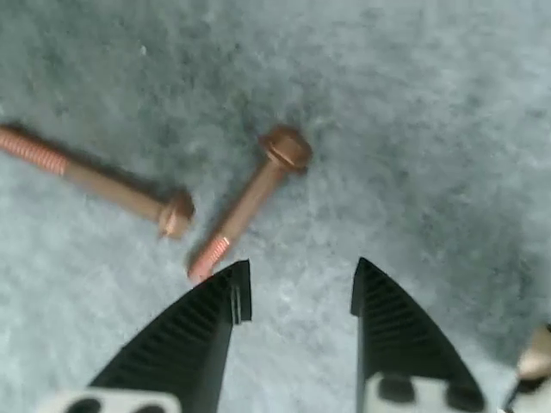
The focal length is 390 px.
From the lens, the surface at (442, 253) is about 6.8 in away.
From the lens, the surface at (494, 45) is about 5.5 in away.
From the lens, the surface at (222, 309) is about 4.1 in away.
From the lens, the surface at (76, 193) is about 6.1 in away.
